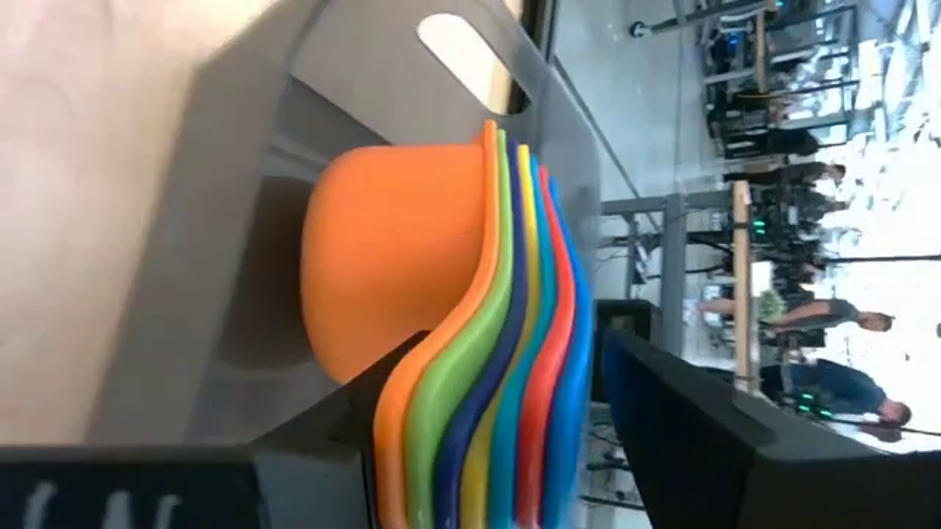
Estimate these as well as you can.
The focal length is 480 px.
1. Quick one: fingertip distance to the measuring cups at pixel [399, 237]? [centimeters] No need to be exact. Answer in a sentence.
From the fingertips, the distance to the measuring cups at pixel [399, 237] comes to 4 cm.
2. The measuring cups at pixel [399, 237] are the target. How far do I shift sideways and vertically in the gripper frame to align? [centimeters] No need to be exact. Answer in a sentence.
To line the gripper up with the measuring cups at pixel [399, 237] in its own frame, it should move 3 cm left and 2 cm up.
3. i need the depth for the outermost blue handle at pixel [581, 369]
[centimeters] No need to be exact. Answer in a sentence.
Relative to the camera, the outermost blue handle at pixel [581, 369] sits at a depth of 9 cm.
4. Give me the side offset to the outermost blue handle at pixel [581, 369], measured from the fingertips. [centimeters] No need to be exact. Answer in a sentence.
Compared with the fingertips, the outermost blue handle at pixel [581, 369] sits off to the side by 1 cm right.
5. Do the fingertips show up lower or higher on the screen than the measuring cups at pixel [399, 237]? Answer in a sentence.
The fingertips are lower in the photo.
